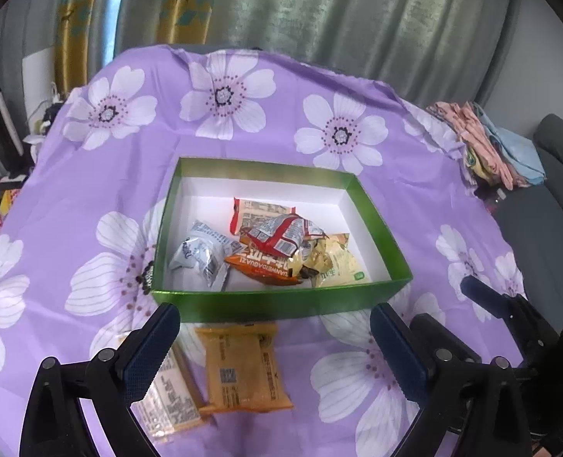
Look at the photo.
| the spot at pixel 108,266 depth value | 222mm |
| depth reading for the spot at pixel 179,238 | 283mm |
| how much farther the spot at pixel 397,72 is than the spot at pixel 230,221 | 517mm |
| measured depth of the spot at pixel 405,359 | 70mm |
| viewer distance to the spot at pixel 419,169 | 545mm |
